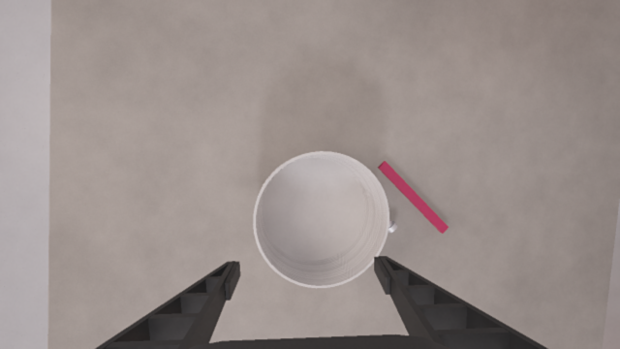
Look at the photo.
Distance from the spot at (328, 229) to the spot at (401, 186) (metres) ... 0.09
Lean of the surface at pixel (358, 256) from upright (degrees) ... 4
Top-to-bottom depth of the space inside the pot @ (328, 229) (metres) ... 0.05
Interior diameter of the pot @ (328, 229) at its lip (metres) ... 0.11
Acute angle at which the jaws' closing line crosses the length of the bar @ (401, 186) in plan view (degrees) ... 46
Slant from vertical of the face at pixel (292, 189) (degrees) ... 90
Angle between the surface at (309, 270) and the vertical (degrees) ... 5
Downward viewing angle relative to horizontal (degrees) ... 82
